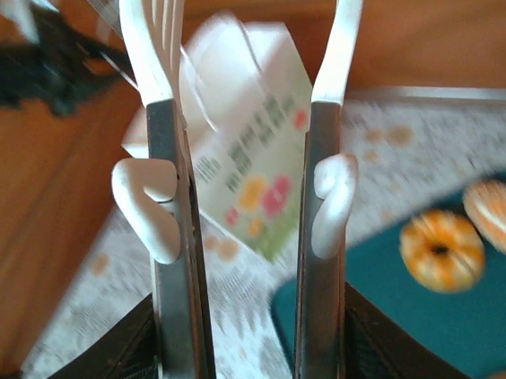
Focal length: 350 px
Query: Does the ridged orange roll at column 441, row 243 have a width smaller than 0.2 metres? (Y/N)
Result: Y.
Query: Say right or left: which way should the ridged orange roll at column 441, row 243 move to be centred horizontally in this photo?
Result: Left.
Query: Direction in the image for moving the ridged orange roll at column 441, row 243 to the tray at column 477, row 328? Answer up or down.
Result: Down.
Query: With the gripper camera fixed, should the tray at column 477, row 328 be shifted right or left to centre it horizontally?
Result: Left.
